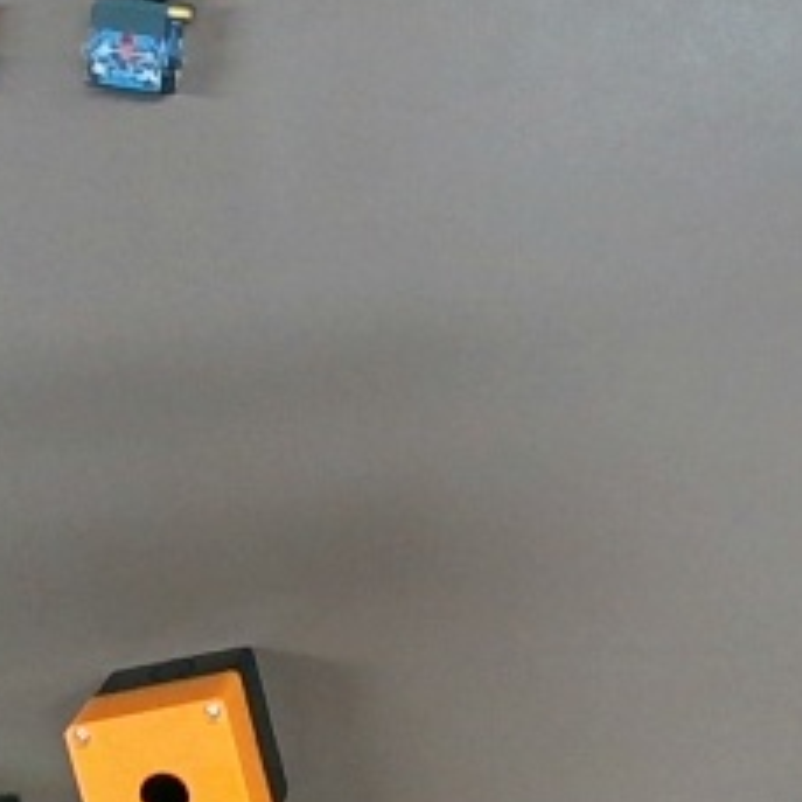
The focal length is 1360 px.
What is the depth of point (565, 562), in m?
0.634
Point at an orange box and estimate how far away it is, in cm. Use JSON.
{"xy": [176, 761], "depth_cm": 58.3}
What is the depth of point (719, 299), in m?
0.616
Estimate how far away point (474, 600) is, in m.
0.637
